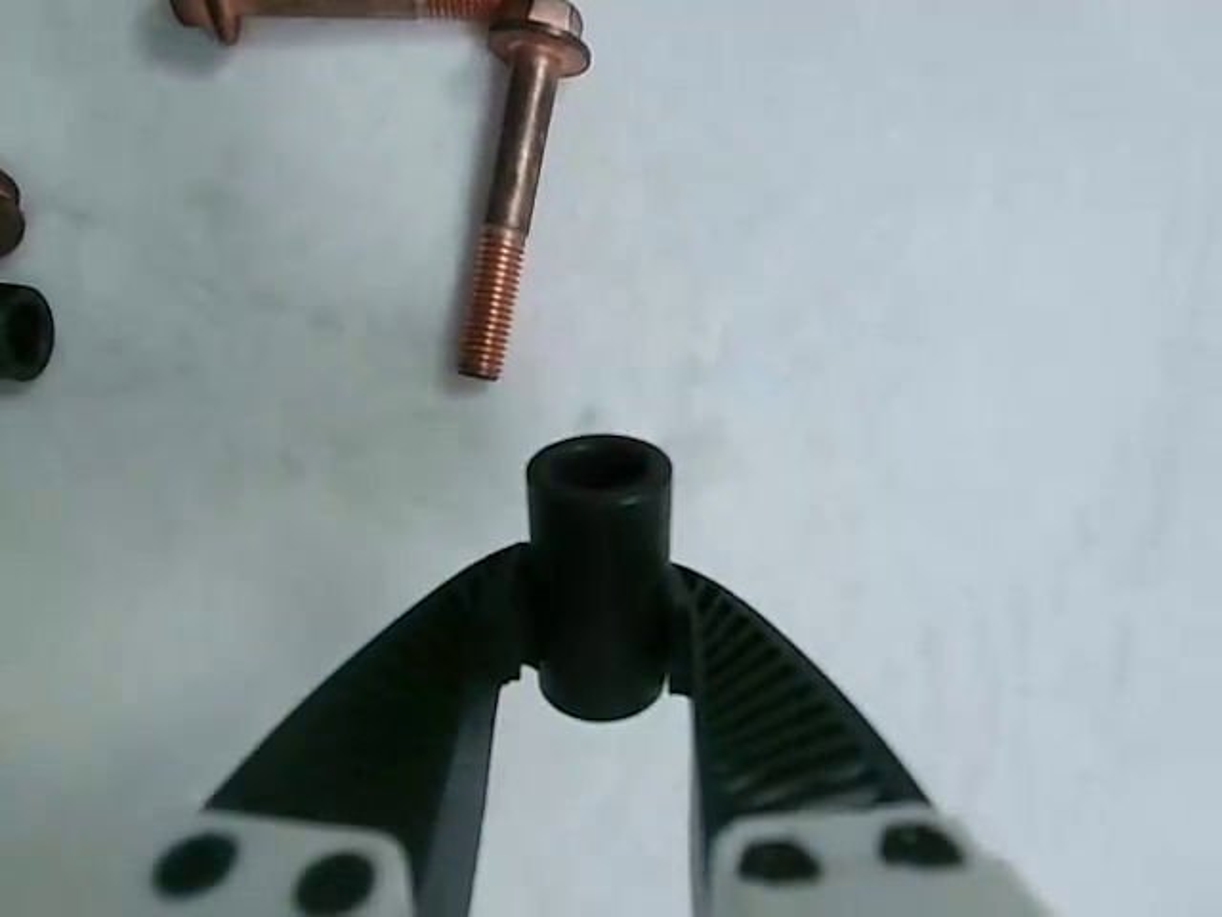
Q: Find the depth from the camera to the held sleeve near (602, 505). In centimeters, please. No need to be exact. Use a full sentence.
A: Along the camera's viewing axis, the held sleeve near (602, 505) is 11 centimeters out.
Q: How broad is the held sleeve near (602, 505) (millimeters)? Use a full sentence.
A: To grasp the held sleeve near (602, 505), the gripper must open about 20 millimeters.
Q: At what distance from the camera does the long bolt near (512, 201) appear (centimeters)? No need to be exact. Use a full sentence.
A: The estimated depth of the long bolt near (512, 201) from the camera is 17 centimeters.
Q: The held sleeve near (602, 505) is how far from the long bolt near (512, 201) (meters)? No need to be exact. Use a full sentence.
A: The distance of the long bolt near (512, 201) from the held sleeve near (602, 505) is about 0.08 meters.
